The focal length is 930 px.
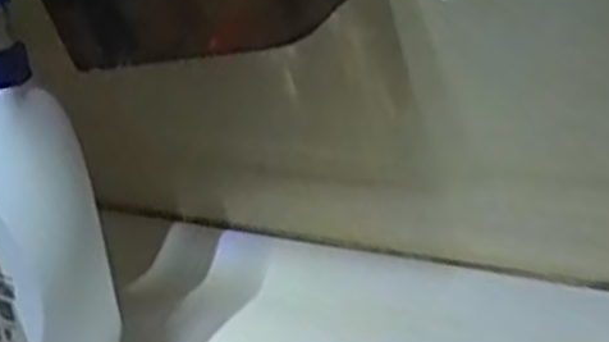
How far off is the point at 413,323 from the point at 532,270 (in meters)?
0.071

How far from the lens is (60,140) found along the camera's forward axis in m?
0.461

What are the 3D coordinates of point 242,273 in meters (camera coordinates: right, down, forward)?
(-0.038, 0.063, 0.574)

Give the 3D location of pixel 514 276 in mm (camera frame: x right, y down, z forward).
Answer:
(114, 57, 513)

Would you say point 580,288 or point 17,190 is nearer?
point 17,190

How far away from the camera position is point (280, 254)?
579 mm

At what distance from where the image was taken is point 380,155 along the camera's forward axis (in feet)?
1.771

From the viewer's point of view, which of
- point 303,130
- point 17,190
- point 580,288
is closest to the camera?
point 17,190

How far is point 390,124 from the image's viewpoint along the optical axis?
0.533 m

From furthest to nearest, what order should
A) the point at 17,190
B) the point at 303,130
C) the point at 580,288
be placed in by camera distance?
the point at 303,130, the point at 580,288, the point at 17,190

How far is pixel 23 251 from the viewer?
1.471 ft

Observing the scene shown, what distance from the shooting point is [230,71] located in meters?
0.578

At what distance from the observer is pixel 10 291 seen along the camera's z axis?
46.1 centimetres

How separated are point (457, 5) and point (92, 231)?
0.232m

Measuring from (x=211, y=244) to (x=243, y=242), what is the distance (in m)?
0.023

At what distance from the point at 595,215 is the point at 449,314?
9.1cm

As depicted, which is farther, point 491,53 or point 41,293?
point 491,53

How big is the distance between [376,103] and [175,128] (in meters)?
0.143

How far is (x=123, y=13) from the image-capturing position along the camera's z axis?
0.493 metres

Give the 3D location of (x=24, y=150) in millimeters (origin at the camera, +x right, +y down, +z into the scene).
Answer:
(-137, -10, 450)

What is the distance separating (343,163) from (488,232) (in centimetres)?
9.2

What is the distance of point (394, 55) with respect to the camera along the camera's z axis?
0.523m
